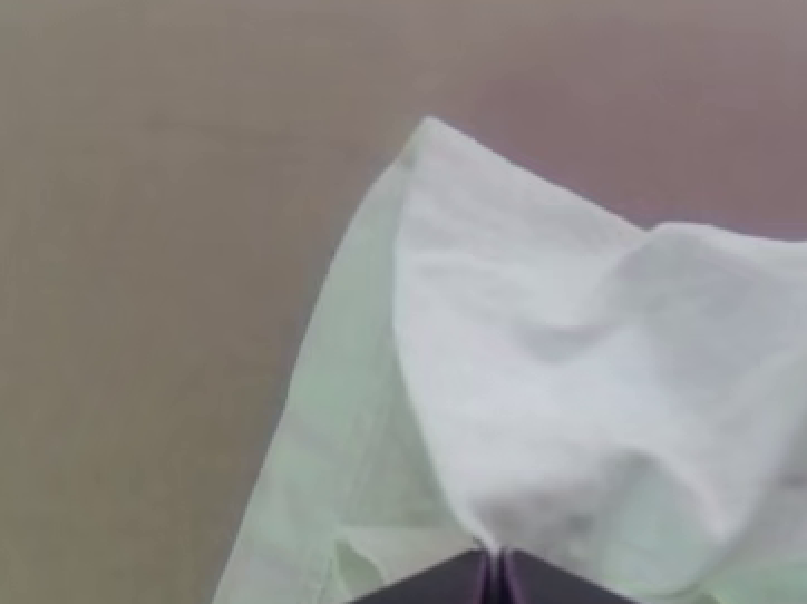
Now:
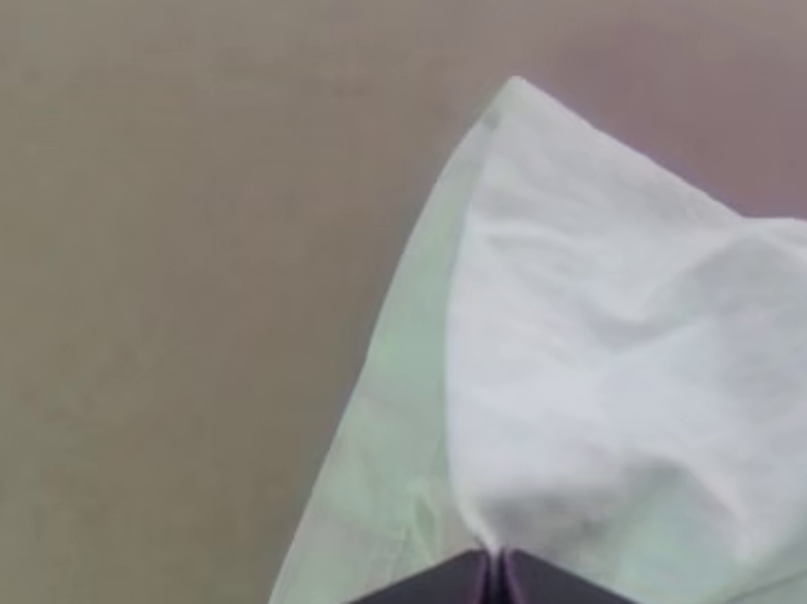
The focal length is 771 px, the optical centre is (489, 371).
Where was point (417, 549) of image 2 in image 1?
[343, 573]
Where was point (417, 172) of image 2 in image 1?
[337, 211]
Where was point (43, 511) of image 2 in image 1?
[3, 545]
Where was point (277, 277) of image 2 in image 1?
[207, 319]
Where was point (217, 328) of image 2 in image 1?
[153, 370]
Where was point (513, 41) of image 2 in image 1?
[430, 75]
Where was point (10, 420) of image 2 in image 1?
out of view
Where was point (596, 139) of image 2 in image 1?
[507, 168]
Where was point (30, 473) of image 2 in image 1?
out of view
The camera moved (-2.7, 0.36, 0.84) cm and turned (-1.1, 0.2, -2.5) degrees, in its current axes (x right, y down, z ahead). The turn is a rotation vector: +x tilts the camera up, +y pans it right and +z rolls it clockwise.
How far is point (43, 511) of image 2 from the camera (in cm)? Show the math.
Match in image 1: (3, 545)
Lens distortion: too large to triangulate
Depth by eye ≈ 21.0 cm
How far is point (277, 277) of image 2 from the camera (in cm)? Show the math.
Match in image 1: (207, 319)
Lens distortion: too large to triangulate
Depth by eye ≈ 23.4 cm
